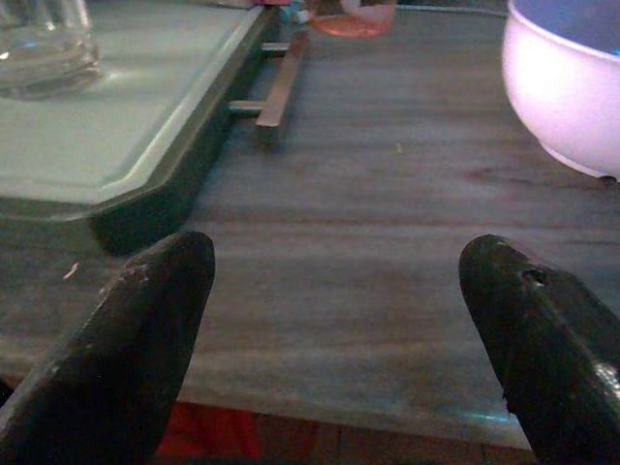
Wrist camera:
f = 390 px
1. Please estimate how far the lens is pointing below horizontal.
46 degrees
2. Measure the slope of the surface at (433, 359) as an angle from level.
0 degrees
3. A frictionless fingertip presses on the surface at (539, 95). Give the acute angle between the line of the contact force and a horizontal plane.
17 degrees
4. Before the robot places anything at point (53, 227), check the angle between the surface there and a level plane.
82 degrees
